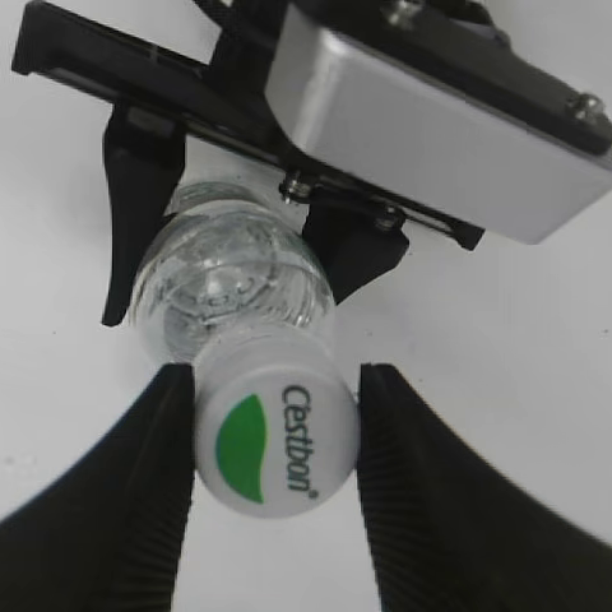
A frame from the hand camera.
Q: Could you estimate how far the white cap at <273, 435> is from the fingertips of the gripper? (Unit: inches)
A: 0.4 in
